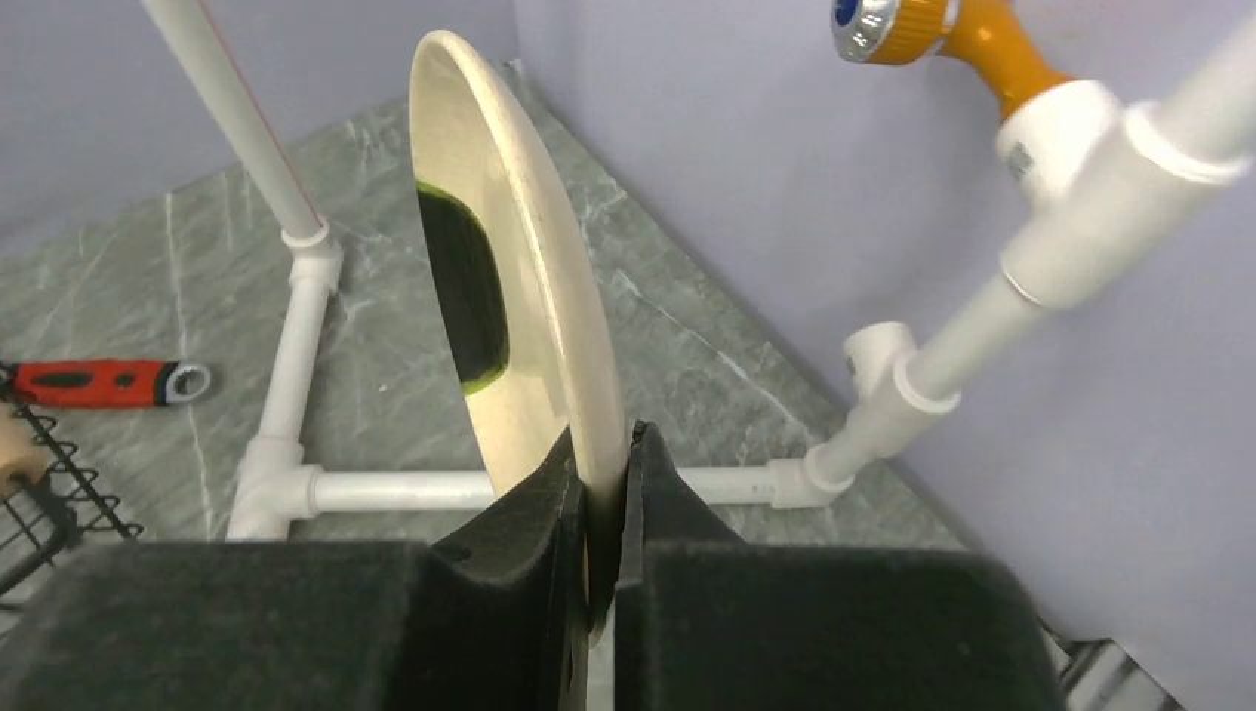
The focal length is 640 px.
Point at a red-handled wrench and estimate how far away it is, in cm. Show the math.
Position in the image: (62, 384)
Edge pixels: (105, 359), (105, 408)
Span in pixels = 408 − 359 = 49 px
Real span ≈ 3.6 cm
Depth = focal length × real span ÷ span in pixels = 640 × 3.6 ÷ 49 = 47.0 cm
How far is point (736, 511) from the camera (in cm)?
44.9
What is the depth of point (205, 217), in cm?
53.6
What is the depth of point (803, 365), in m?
0.52
